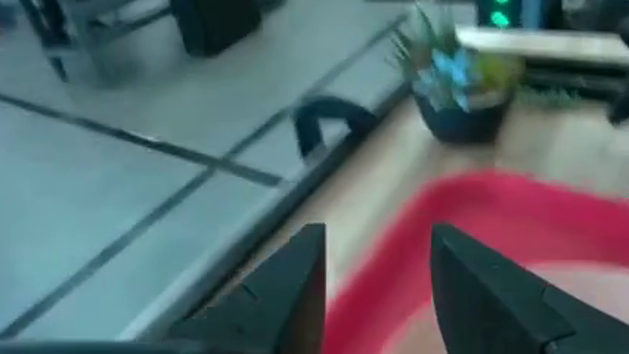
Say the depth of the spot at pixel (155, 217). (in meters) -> 2.02 m.
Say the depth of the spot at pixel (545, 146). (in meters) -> 0.46 m.
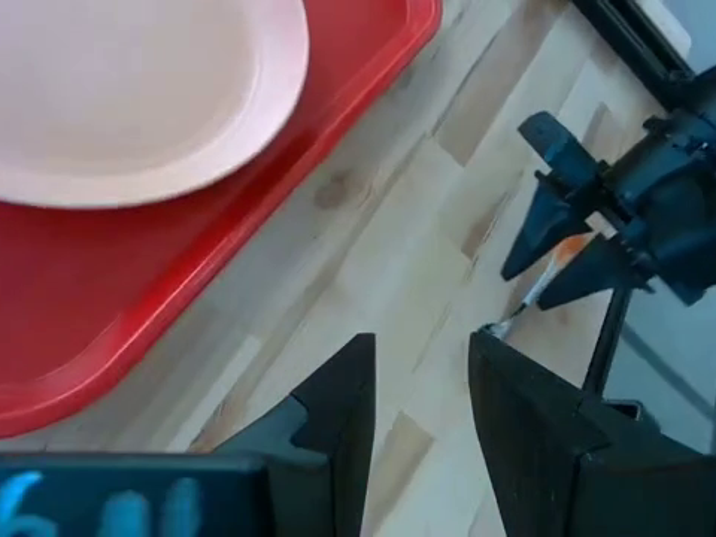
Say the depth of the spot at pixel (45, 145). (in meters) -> 0.25 m.
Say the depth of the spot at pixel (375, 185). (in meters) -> 0.34 m.
